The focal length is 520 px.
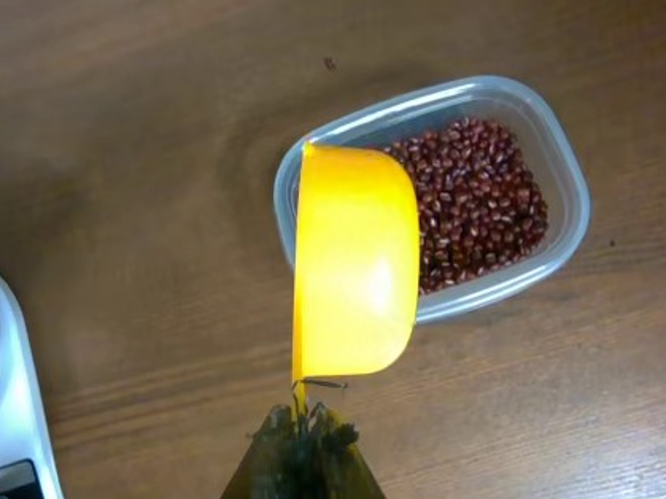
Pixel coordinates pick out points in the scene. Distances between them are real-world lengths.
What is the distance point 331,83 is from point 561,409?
267 millimetres

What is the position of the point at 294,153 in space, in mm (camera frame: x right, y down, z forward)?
(-21, -53, 286)

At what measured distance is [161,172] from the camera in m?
0.372

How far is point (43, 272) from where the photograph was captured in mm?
363

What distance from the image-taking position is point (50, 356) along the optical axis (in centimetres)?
35.1

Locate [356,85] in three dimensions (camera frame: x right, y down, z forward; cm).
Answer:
(1.7, -12.0, 37.5)

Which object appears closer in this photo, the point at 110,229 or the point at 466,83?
the point at 466,83

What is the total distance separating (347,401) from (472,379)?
0.081 meters

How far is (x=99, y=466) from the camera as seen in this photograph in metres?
0.336

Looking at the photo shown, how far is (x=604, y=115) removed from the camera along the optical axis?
0.358m

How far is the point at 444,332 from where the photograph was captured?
1.107 ft

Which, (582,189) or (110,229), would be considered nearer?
(582,189)

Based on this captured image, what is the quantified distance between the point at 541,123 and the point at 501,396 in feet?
0.548

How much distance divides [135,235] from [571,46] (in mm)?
338

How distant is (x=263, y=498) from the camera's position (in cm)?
6.2

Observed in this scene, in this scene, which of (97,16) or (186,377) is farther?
(97,16)

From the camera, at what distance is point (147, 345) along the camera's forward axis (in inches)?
13.72
